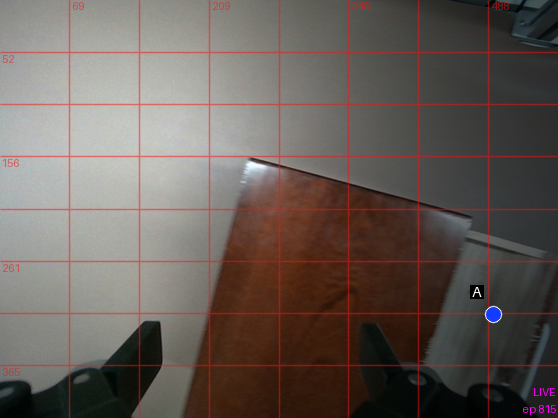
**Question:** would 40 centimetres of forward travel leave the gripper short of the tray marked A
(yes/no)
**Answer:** No

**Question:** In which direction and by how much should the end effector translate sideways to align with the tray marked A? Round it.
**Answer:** 28 centimetres to the right

